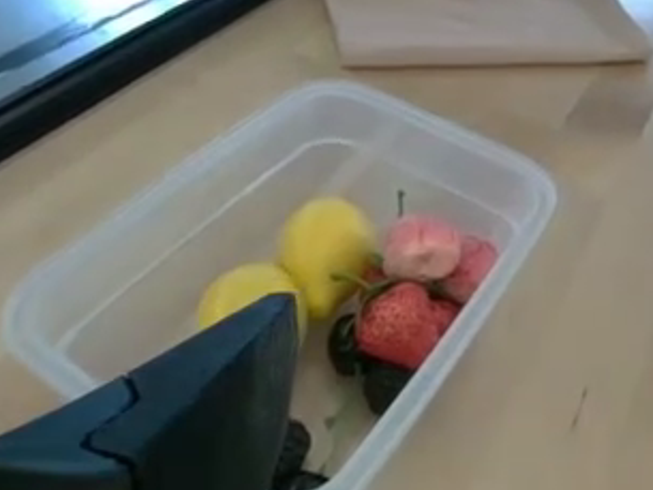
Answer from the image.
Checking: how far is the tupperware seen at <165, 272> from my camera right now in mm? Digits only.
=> 260
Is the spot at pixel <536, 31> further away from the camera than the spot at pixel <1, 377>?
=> yep
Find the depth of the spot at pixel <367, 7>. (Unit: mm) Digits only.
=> 497
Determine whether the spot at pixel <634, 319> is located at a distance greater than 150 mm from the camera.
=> yep
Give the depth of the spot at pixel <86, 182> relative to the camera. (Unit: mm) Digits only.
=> 372
